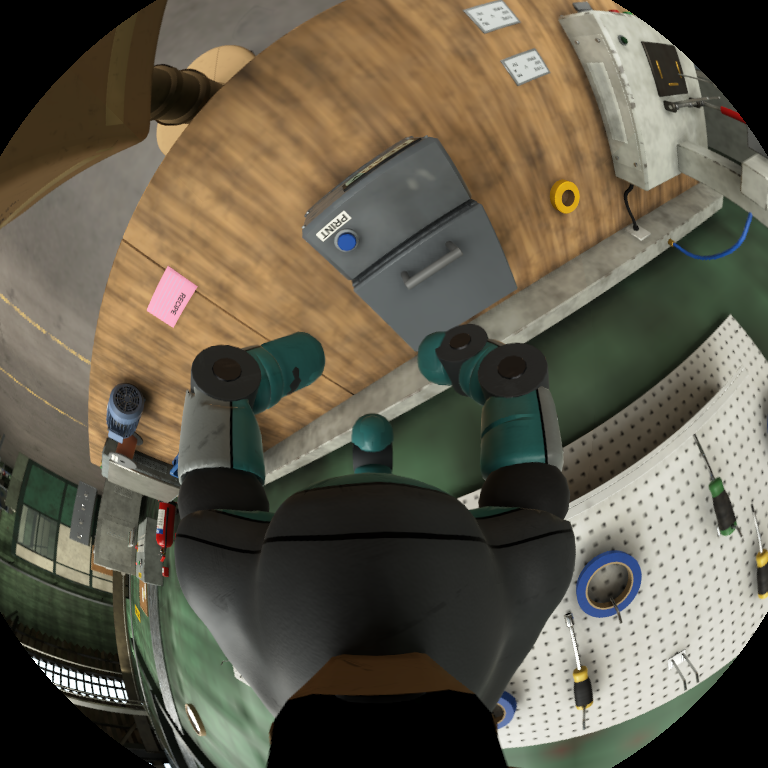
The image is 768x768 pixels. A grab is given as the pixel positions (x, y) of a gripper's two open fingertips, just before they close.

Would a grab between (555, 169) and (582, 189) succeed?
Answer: No

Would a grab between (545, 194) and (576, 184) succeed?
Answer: Yes

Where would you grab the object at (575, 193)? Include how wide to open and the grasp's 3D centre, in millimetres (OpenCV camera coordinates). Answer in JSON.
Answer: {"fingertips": [[556, 214], [568, 176]], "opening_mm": 90, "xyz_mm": [354, -374, 357]}

